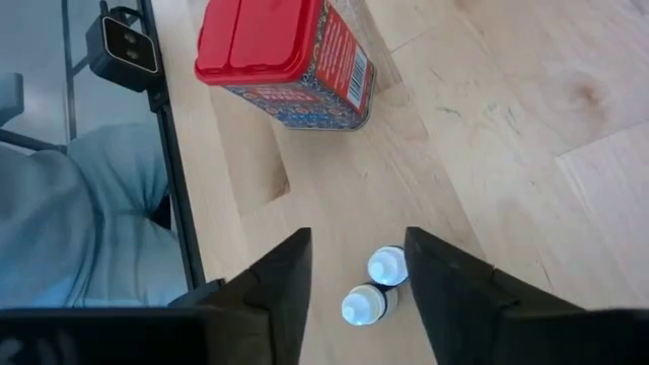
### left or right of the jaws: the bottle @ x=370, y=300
right

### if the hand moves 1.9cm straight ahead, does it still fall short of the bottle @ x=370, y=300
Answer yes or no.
Yes

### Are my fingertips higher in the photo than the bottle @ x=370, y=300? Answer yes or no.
Yes

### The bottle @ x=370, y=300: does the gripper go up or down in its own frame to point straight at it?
Down

